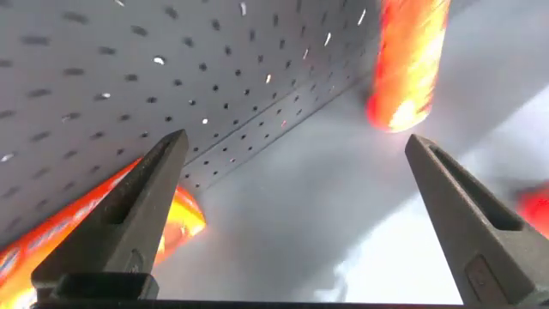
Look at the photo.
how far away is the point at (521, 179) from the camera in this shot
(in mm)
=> 258 mm
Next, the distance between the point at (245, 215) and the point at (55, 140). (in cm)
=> 18.4 cm
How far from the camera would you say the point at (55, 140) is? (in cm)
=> 20.1 cm
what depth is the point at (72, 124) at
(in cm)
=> 20.1 cm
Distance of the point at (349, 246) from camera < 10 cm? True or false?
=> false
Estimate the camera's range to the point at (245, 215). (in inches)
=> 12.2 in
